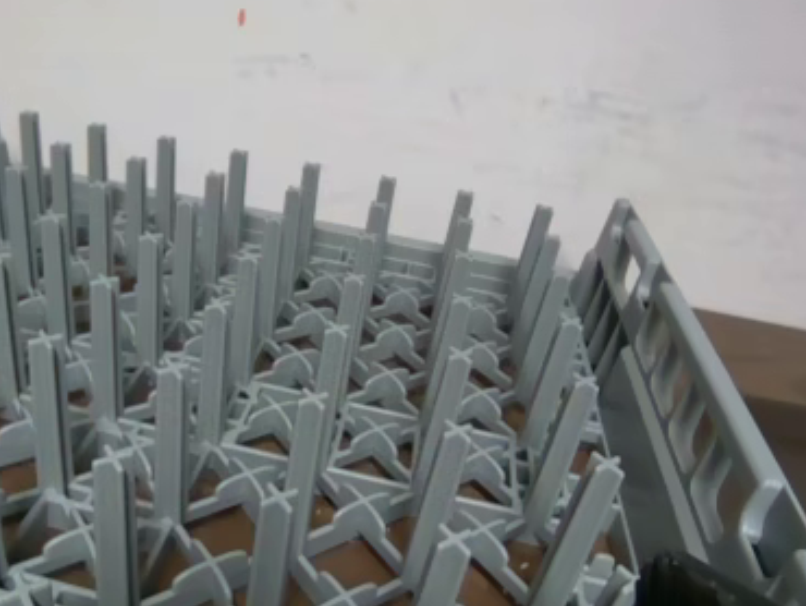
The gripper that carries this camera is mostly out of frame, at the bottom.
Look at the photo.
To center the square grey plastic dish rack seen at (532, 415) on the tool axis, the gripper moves 12.3 centimeters to the right and 13.1 centimeters down.
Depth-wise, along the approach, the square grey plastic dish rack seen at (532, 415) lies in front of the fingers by 25.4 centimeters.
